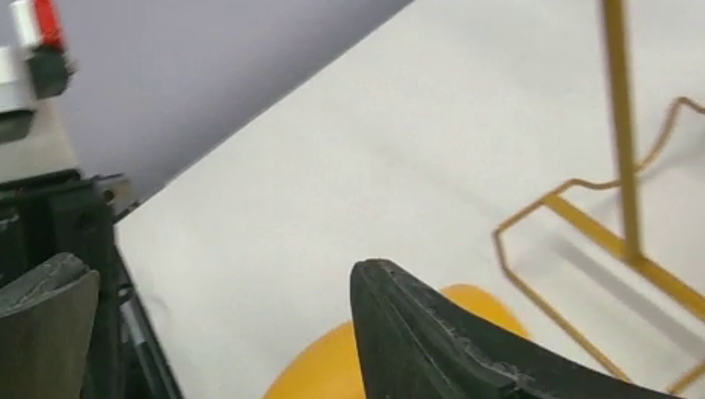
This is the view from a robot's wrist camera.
Report the point-to-point distance between the surface at (227, 171) and the surface at (515, 27). [centimetres] Leave out the unit.
Answer: 34.6
Camera-to-surface at (515, 27) range, in centimetres? Leave out the unit.
Answer: 71.9
Camera-to-surface at (82, 32) range, in centimetres? Leave out the unit.
Answer: 67.4
How far into the scene is the surface at (227, 171), counting from the camera, in centimetres? Leave out the unit.
Answer: 74.5
